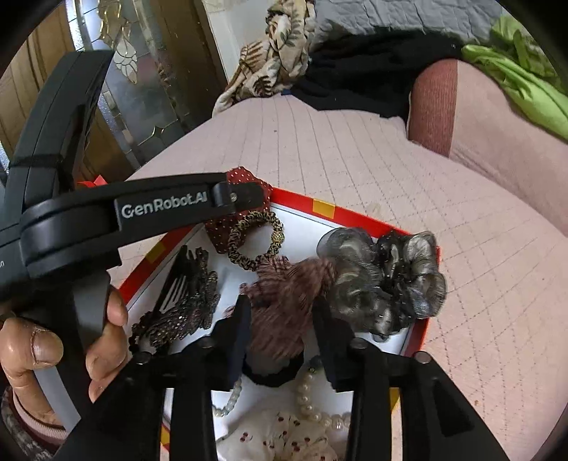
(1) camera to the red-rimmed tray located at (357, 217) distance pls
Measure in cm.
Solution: 20.0 centimetres.
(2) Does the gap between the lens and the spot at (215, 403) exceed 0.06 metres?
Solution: Yes.
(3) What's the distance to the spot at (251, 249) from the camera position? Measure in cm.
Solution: 22.3 centimetres.
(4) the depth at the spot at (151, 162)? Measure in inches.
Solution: 18.6 inches.
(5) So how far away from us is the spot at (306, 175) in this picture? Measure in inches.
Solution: 11.8 inches.
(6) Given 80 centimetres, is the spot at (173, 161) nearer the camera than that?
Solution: Yes.
